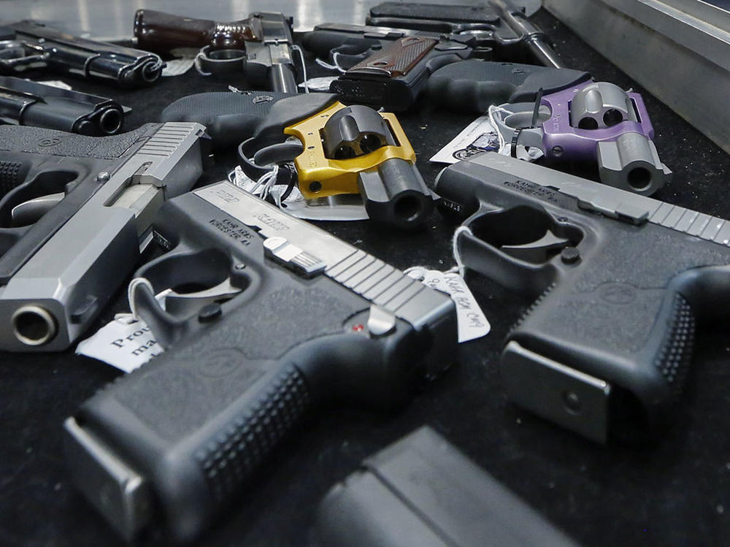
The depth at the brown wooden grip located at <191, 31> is 61.0 cm.
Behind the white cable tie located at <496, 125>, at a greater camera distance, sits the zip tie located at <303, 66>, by 10.7 cm.
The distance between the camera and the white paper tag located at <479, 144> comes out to 48.3 cm.
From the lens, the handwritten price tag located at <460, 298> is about 38.0 cm away.
